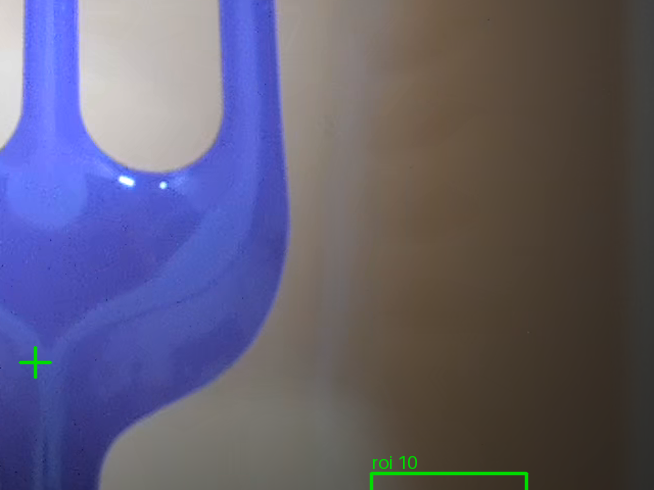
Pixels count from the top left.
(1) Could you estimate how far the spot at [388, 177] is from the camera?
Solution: About 0.207 m
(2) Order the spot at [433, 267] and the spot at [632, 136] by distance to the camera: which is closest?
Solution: The spot at [632, 136]
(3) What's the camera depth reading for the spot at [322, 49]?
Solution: About 0.210 m
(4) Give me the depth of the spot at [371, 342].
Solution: About 0.203 m
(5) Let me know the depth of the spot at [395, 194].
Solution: About 0.205 m
